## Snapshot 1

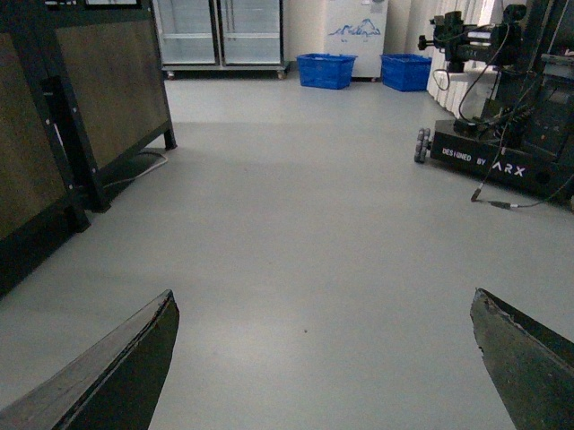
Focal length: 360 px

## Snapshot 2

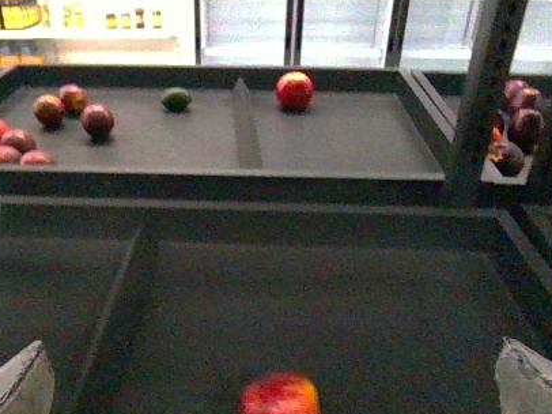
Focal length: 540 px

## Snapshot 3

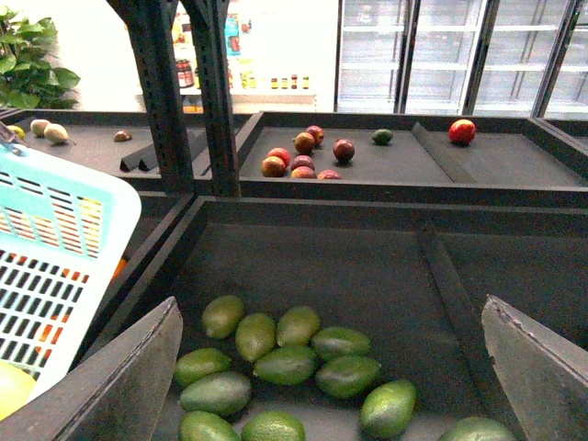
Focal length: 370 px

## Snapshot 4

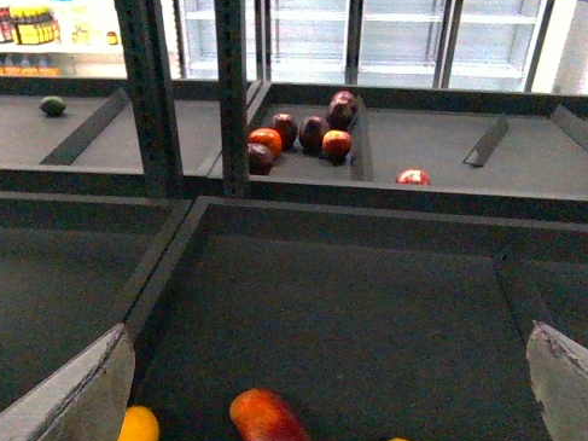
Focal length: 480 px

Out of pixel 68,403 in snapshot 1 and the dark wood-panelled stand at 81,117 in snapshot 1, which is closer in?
Pixel 68,403 in snapshot 1.

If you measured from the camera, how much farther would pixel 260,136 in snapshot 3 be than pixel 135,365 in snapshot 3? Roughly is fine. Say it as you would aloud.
One thousand four hundred forty-six millimetres.

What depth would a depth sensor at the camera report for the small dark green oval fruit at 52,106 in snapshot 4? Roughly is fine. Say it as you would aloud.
One thousand four hundred seventy-three millimetres.

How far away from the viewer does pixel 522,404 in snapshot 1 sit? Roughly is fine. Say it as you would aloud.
Eighty millimetres.

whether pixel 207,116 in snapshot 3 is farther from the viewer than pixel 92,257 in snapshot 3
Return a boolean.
True

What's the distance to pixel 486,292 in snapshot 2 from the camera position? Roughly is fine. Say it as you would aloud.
Eight hundred thirty-one millimetres.

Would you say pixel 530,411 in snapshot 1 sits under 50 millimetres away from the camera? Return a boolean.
False

